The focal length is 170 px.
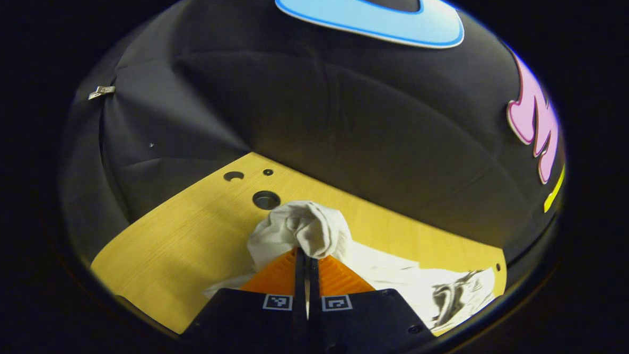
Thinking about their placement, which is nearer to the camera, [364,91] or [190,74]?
[364,91]

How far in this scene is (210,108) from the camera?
12.63 inches

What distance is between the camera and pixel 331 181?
38.1 centimetres

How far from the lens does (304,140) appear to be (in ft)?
1.045

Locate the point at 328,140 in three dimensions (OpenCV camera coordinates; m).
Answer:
(0.025, -0.075, 0.297)

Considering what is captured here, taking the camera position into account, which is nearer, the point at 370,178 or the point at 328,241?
the point at 328,241

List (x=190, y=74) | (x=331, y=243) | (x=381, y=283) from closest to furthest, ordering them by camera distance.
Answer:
(x=331, y=243)
(x=381, y=283)
(x=190, y=74)

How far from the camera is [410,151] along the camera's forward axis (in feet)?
0.798

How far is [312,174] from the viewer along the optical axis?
39.5 cm

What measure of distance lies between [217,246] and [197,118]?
354mm

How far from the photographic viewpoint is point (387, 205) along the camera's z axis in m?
0.365

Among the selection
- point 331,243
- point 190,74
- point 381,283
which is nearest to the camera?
point 331,243

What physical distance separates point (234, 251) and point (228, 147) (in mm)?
324

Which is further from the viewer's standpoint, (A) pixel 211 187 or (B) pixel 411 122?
(A) pixel 211 187

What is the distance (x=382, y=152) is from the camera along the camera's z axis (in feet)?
0.886

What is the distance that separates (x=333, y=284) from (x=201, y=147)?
47.9 cm

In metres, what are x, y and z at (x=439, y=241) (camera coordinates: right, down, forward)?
(0.319, 0.186, 0.317)

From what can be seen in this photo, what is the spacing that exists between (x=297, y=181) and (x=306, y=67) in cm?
27.4

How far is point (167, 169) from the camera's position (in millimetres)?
384

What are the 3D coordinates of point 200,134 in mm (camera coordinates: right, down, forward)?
(-304, -128, 366)

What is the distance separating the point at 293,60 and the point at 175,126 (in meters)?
0.364

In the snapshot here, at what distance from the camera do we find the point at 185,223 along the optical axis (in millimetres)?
200

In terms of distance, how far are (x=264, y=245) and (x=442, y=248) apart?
414mm
